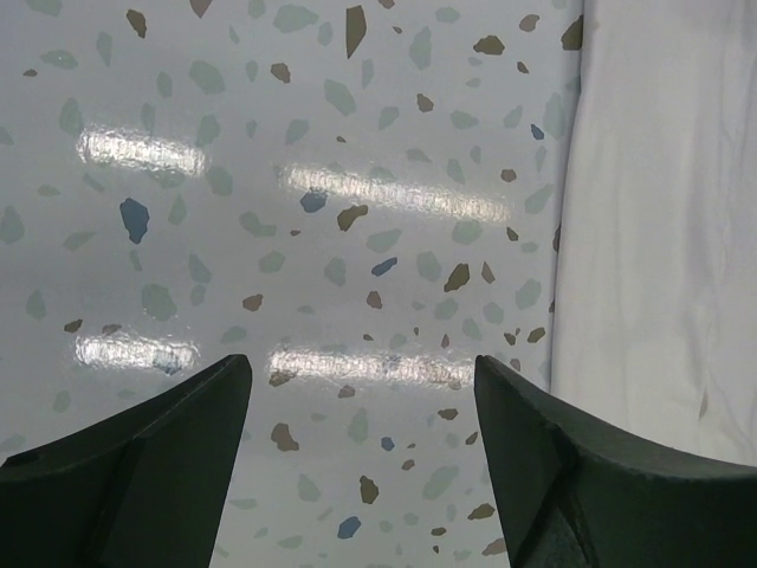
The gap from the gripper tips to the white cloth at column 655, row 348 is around 10.5 inches.
